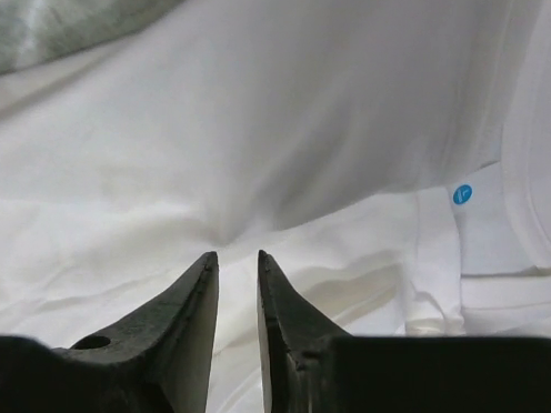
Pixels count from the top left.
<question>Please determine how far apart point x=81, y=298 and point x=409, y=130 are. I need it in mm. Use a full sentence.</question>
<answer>A straight line from point x=81, y=298 to point x=409, y=130 would be 150 millimetres long.</answer>
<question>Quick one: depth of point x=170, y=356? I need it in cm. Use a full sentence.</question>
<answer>Point x=170, y=356 has a depth from the camera of 7.0 centimetres.</answer>
